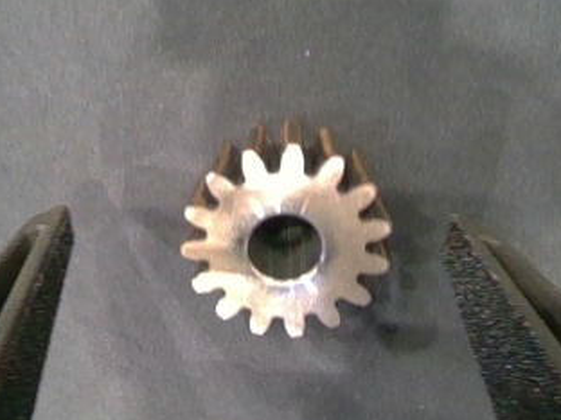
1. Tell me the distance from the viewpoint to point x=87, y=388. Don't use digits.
Sixteen centimetres.
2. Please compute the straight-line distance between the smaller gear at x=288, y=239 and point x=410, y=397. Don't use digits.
Seven centimetres.
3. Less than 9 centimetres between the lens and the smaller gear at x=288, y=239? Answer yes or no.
No.
